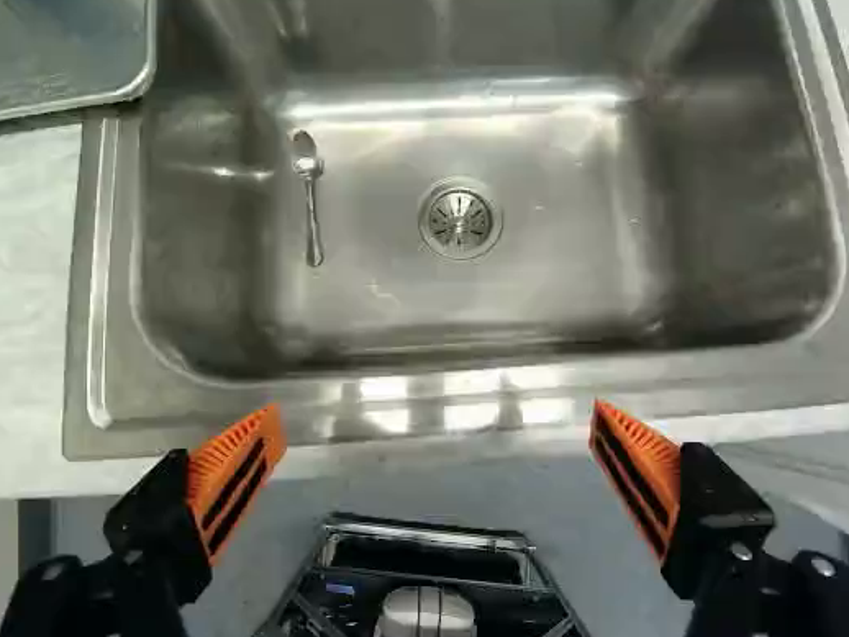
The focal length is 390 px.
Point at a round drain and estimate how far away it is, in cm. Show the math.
Position in the image: (459, 223)
Edge pixels: (427, 197), (490, 247)
Span in pixels = sqrt((490 - 427)^2 + (247 - 197)^2) = 80 px
Real span: about 10.8 cm
Depth = focal length * real span / span in pixels = 390 * 10.8 / 80 = 52.6 cm
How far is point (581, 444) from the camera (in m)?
0.281
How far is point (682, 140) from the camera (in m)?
0.470
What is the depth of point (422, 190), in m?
0.526
